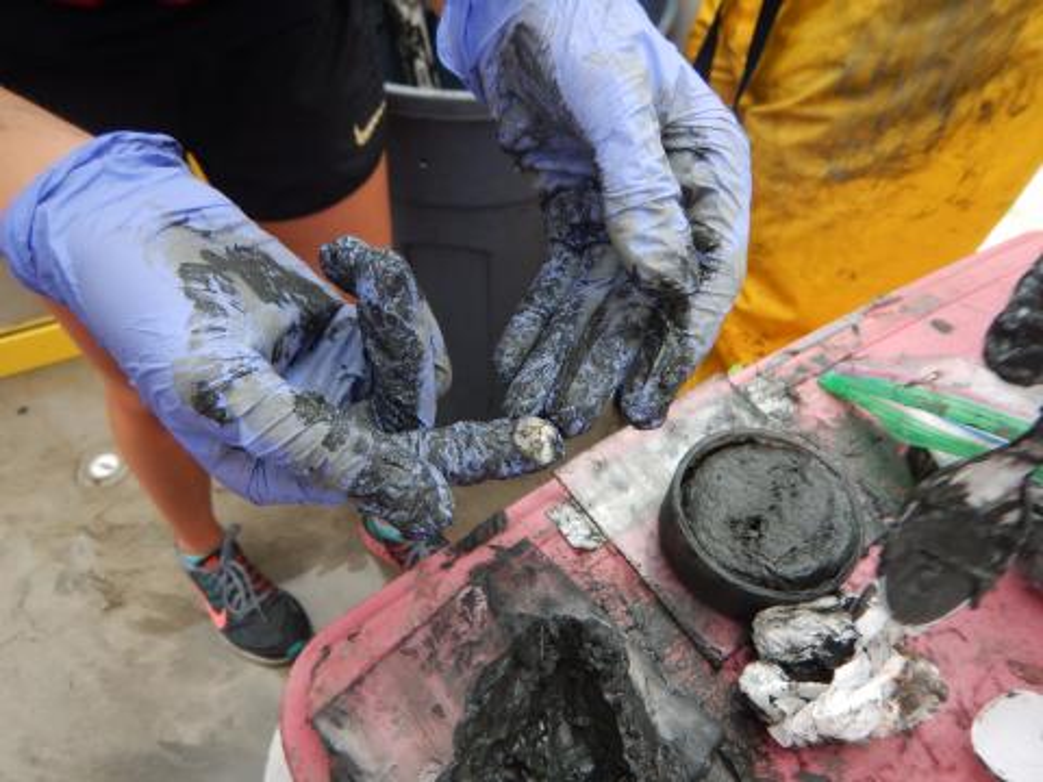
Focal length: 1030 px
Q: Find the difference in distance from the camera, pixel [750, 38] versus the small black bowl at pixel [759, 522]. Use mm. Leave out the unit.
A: 129
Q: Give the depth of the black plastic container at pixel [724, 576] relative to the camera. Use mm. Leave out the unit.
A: 387
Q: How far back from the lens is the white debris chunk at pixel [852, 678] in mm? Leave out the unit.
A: 373
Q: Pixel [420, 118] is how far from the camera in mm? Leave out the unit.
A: 529
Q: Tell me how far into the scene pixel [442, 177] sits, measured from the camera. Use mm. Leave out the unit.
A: 552
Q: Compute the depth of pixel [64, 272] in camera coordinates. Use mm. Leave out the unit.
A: 351
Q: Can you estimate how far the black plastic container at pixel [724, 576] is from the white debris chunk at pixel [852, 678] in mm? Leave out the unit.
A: 58
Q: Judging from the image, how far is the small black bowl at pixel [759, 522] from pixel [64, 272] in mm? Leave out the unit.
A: 272
